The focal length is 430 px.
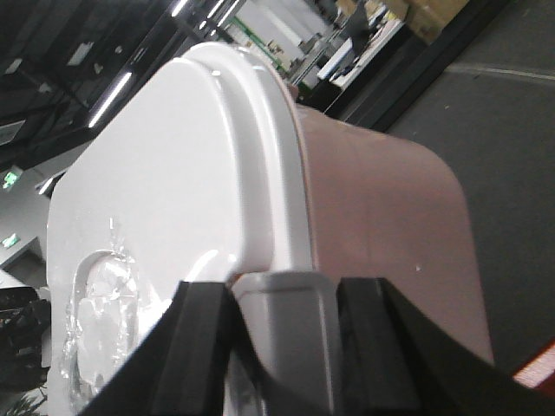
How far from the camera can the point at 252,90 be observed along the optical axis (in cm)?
14.5

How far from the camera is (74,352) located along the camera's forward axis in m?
0.212

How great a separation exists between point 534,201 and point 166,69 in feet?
1.803

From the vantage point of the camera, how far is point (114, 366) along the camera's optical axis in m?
0.177

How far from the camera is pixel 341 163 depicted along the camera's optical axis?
148 millimetres

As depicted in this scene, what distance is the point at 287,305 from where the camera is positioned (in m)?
0.104

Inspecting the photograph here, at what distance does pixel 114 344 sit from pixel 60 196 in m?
0.124

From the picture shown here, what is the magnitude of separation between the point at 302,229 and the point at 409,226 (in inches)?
2.32

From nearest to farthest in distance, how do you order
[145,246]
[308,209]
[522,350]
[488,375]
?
[488,375] < [308,209] < [145,246] < [522,350]

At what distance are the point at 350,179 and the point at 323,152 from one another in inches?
0.58

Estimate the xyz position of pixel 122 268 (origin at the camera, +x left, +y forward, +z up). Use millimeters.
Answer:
(64, 179, -30)

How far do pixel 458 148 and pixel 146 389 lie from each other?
0.818 metres

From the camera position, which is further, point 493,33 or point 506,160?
point 493,33

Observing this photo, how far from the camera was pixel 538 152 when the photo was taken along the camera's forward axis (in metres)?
0.615

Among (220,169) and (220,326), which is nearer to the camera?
(220,326)

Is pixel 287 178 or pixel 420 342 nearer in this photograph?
pixel 420 342

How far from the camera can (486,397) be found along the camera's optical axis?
0.204 feet

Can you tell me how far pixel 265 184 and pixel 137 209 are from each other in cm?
7.0

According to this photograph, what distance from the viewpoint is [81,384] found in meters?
0.205

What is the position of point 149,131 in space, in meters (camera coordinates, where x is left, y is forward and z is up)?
(0.053, 0.178, 0.026)

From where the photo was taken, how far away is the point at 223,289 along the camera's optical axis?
3.83 inches

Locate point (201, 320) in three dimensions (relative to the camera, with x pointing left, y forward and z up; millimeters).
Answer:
(15, 86, -25)

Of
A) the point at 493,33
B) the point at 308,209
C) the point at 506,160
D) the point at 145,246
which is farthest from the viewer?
the point at 493,33
